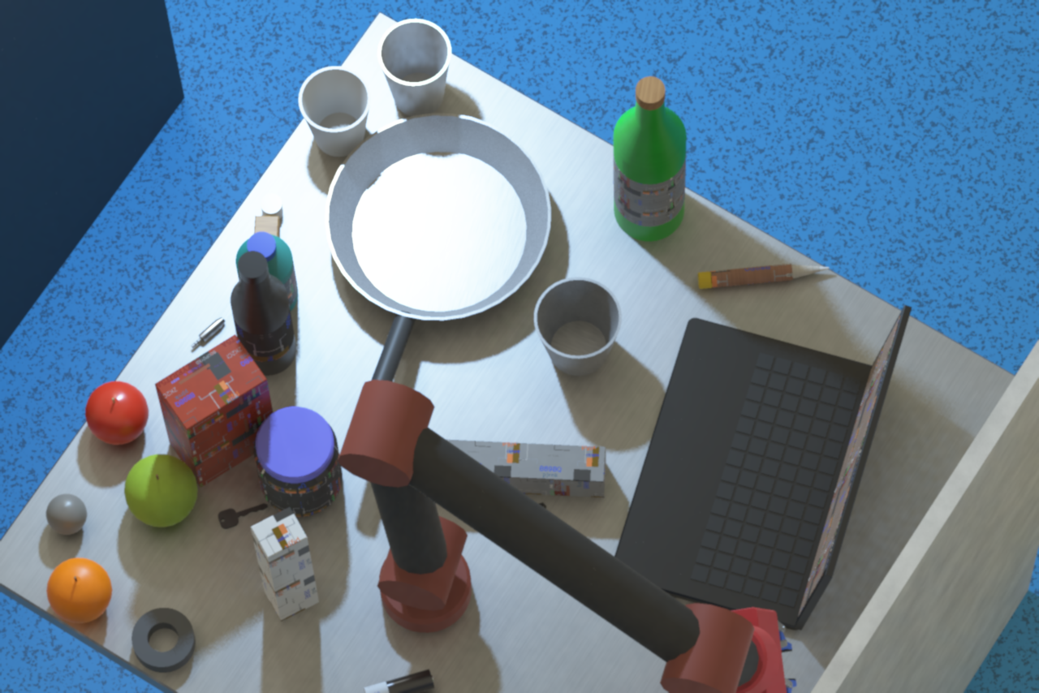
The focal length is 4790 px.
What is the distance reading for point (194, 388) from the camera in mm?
4879

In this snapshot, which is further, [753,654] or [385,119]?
[385,119]

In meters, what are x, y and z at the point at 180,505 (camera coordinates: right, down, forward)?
(-0.351, 0.164, 4.957)

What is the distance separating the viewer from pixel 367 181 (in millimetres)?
5138

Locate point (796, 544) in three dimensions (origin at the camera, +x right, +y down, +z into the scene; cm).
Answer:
(28.8, 20.6, 496.9)

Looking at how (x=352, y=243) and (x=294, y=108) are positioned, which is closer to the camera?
(x=352, y=243)

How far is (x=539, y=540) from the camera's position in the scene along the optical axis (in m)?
4.571

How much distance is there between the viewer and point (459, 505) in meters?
4.562

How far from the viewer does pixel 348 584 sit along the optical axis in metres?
4.977

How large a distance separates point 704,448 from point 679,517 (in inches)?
3.20

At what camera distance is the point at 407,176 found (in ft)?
16.881

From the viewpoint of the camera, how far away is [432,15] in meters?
5.907

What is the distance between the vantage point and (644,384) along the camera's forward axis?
16.582 feet

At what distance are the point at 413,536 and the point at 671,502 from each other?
36.0 centimetres

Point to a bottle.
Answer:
[649, 165]

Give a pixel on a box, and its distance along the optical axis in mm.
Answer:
(215, 409), 4870 mm

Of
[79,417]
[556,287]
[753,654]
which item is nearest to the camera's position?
[753,654]

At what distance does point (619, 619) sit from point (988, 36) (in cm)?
151.4

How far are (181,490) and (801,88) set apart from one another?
123.2 centimetres
